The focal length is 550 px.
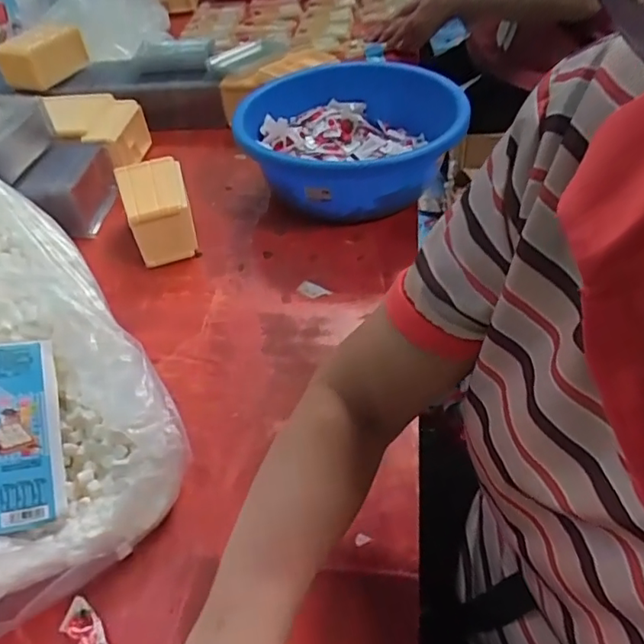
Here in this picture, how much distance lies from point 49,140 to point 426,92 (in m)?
0.59

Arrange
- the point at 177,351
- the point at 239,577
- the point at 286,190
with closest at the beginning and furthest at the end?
the point at 239,577 → the point at 177,351 → the point at 286,190

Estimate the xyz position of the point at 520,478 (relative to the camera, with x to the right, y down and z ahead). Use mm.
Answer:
(111, 87, 305)

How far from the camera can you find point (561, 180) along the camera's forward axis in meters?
0.26

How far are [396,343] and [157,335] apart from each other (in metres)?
0.35

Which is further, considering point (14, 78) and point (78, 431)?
point (14, 78)

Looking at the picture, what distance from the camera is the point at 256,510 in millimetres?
333

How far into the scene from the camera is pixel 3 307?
0.54m

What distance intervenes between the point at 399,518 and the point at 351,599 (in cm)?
8.0

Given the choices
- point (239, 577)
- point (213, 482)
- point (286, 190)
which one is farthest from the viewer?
point (286, 190)

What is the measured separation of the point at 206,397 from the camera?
0.57 meters

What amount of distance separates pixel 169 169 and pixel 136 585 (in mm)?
547

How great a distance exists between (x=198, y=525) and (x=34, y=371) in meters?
0.21

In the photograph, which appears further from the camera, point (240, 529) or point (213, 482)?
point (213, 482)

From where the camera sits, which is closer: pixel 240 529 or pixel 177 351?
pixel 240 529

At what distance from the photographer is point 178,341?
636mm

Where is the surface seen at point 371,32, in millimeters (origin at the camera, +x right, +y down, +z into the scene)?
(115, -678, 1281)

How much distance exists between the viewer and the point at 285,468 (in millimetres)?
339

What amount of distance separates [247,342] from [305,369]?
0.257 ft

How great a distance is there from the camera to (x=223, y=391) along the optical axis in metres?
0.58

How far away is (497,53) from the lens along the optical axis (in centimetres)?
123.6

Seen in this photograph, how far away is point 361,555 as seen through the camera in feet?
1.46

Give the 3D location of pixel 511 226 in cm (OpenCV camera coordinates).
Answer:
(9.6, -4.9, 27.8)
